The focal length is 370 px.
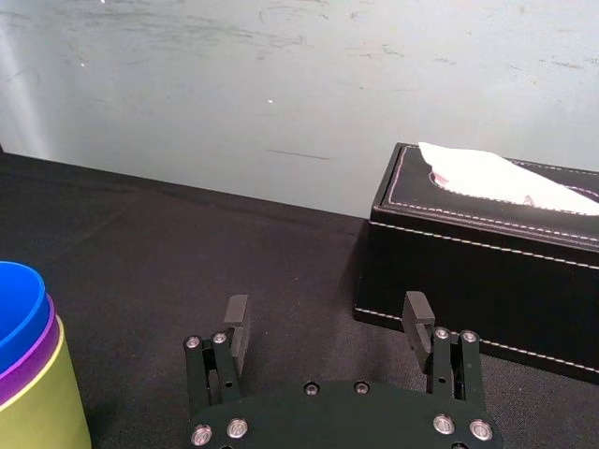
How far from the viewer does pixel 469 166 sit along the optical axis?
0.249m

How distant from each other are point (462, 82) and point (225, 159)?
0.439 meters

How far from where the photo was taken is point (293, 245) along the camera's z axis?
1.150ft

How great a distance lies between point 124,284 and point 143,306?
0.034 metres

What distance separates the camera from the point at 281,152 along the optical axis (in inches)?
26.78

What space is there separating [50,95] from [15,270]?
82.7 cm

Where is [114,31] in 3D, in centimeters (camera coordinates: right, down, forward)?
(-34.3, -36.3, 66.4)

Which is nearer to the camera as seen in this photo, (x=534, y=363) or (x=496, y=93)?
(x=534, y=363)

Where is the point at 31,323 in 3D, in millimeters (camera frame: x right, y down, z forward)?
(-95, 32, 127)

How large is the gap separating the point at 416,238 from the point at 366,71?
42.3cm

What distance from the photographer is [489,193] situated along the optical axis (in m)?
0.238

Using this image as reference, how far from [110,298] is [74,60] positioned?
0.664 m

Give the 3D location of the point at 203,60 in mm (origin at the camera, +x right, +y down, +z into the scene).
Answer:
(-173, -296, 636)

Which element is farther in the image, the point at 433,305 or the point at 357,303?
the point at 357,303

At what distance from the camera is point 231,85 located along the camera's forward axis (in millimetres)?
644

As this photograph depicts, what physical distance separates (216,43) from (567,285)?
611 mm

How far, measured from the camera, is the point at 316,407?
0.119 meters

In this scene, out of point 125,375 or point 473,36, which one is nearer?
point 125,375

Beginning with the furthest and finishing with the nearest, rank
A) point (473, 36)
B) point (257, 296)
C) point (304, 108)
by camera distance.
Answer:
point (304, 108)
point (473, 36)
point (257, 296)

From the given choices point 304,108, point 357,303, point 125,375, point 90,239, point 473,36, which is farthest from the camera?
point 304,108

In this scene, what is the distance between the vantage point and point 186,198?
41.8 cm

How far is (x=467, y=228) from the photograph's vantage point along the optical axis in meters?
0.206

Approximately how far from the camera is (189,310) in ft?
0.904
